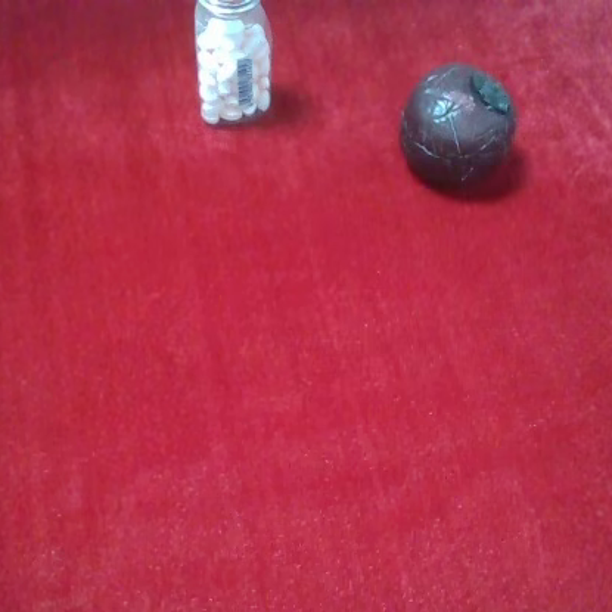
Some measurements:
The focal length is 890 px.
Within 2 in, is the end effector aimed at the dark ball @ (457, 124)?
No
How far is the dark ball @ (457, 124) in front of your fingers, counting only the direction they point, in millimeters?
About 354 mm
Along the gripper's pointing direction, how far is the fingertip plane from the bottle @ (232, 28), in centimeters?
About 38.2 cm
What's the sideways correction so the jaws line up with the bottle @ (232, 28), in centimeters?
Left 3.4 cm
